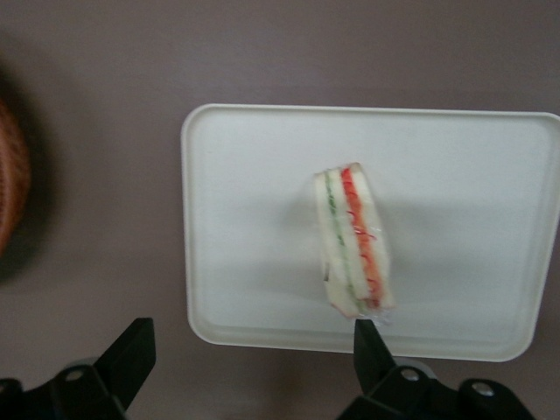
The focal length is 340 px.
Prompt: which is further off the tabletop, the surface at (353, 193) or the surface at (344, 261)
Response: The surface at (344, 261) is higher.

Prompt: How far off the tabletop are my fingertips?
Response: The drop is 20.6cm.

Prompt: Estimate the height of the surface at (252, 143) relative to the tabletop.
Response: Its height is 0.0cm.

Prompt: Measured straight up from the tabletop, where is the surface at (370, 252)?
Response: It's 5.7cm up.

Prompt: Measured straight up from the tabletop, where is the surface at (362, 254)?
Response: Its height is 5.7cm.

